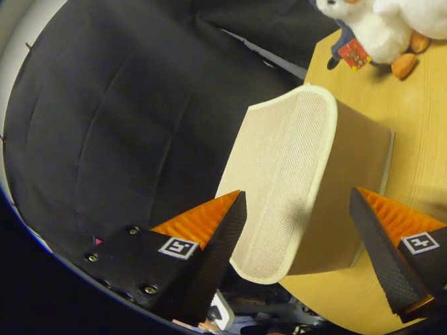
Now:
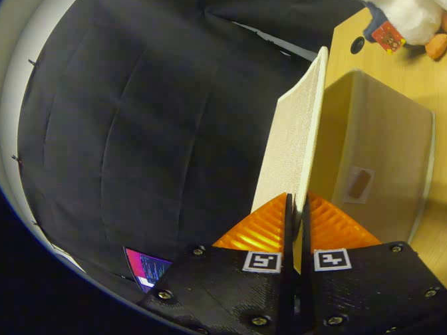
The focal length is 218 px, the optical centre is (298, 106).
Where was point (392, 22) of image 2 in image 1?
[359, 40]
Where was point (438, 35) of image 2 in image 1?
[405, 55]
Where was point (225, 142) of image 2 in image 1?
[200, 145]
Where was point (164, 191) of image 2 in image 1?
[137, 187]
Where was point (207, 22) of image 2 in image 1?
[197, 27]
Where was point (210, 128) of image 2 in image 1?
[187, 130]
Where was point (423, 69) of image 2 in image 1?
[388, 88]
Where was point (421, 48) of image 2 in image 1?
[387, 67]
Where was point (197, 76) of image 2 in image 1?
[181, 79]
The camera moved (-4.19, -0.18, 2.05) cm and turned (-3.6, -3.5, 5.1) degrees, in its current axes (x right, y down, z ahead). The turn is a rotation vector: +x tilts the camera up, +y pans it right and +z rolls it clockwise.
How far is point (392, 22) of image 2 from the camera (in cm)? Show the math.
Same point in image 1: (359, 40)
Lens distortion: too large to triangulate
Depth by eye ≈ 30.7 cm
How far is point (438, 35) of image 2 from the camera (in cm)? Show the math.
Same point in image 1: (405, 55)
Lens distortion: too large to triangulate
Depth by eye ≈ 29.6 cm
